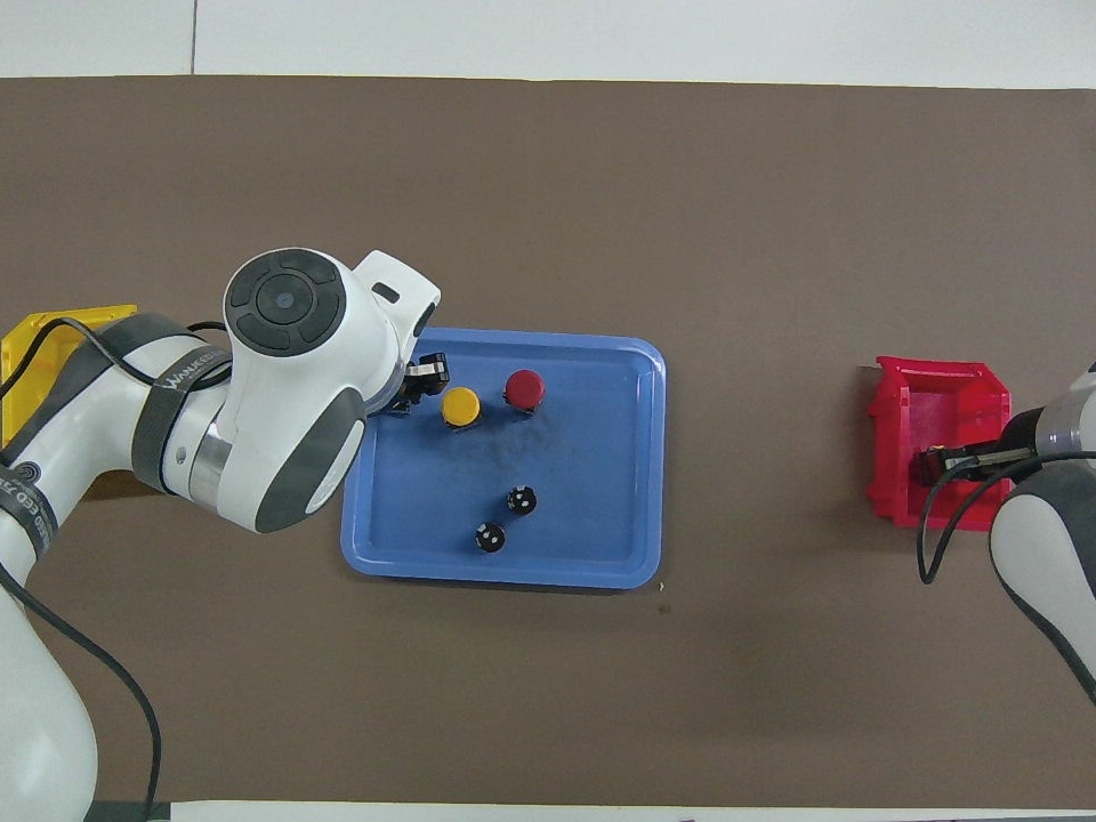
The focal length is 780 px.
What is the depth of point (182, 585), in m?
0.832
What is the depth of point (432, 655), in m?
0.829
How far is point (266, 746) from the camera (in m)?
0.815
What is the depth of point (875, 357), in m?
0.845
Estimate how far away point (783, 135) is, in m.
0.890
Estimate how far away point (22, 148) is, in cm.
89.0
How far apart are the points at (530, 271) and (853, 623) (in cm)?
51.6
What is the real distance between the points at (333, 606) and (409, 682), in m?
0.113
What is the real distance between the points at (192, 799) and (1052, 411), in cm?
87.0
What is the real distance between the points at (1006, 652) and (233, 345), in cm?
83.0
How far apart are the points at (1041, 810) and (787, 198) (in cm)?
70.0
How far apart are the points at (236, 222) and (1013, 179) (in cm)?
87.9
